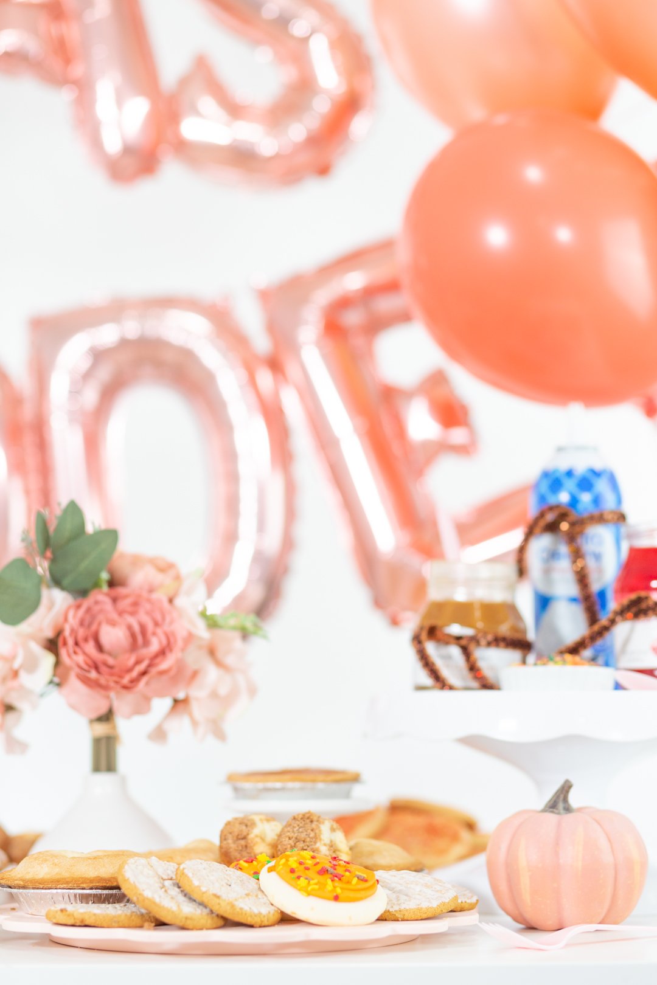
> what depth is the pink decorative pumpkin at
roughly 118 centimeters
> What distance is there between the pink decorative pumpkin seen at (566, 865) and the glass jar of honey seen at (471, 615)?
roughly 26 centimeters
> Ignore everything else; how wide is the glass jar of honey seen at (471, 615)?
roughly 8 centimeters
